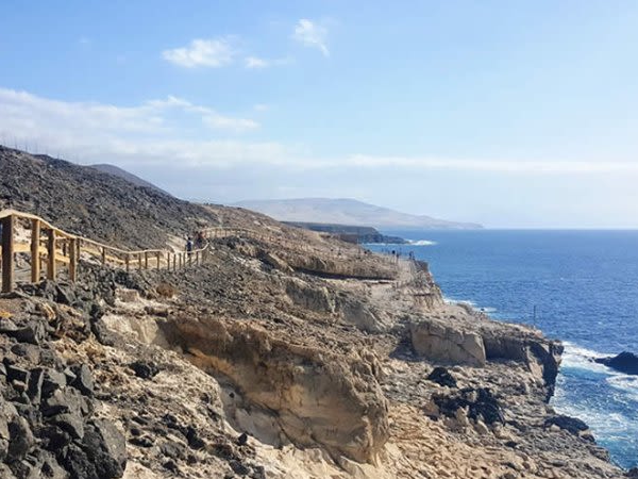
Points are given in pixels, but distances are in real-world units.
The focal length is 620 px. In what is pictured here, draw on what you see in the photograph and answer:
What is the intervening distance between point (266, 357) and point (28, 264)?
8185 millimetres

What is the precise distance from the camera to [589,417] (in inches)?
1172

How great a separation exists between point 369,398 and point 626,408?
939 inches

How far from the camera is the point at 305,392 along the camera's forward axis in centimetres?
1244

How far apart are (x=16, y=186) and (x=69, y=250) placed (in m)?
23.1

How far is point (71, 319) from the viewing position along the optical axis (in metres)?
8.87

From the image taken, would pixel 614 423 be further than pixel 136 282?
Yes

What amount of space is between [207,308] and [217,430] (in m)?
6.33

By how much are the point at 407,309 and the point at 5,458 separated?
3289cm

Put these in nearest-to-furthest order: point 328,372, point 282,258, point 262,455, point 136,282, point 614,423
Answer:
point 262,455
point 328,372
point 136,282
point 614,423
point 282,258

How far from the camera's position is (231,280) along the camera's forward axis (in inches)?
937

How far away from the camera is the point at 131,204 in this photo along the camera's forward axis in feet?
153

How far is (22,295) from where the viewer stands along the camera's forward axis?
8.26 metres

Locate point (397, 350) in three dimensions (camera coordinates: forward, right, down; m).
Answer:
(30.71, 3.82, 5.46)

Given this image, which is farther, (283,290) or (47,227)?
(283,290)

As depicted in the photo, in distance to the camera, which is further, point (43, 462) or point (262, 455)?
point (262, 455)

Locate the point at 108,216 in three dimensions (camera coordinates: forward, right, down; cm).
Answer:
(3640, -1251, -136)

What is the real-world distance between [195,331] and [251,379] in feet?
4.96

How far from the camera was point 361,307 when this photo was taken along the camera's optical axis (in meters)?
33.2

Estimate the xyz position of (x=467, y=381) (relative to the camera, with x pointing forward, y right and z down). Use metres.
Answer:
(27.81, 6.53, 6.28)

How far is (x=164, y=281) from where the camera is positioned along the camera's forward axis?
17.3 m

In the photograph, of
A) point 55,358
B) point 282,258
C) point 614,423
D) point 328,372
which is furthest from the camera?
point 282,258

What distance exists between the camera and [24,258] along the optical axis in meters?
17.7
